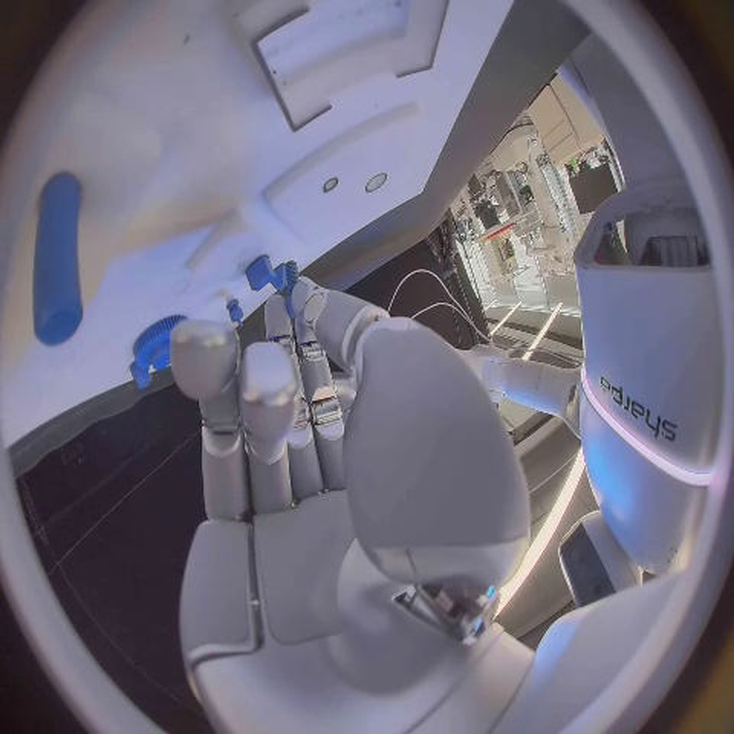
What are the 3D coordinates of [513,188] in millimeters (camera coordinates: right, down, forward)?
(2180, -2032, 2044)

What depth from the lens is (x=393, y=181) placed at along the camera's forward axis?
6.92 inches

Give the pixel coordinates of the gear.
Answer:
(152,346)

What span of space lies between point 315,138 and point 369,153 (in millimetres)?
49

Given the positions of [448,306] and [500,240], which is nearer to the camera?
[448,306]

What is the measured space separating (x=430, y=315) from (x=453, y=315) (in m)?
0.089

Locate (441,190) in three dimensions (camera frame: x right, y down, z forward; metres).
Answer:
(0.132, -0.230, 0.275)

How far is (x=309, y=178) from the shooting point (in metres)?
0.113

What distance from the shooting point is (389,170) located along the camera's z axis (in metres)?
0.154

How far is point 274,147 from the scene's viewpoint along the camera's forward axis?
78 mm

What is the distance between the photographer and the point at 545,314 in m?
2.945

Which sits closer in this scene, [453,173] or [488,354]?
[453,173]

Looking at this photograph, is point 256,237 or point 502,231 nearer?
point 256,237

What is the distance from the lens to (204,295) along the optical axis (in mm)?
151

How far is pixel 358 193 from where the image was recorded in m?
0.164

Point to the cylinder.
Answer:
[60, 254]

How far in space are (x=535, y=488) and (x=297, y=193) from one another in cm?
401.5

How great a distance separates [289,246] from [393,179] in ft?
0.385

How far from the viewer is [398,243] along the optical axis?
48.2 cm
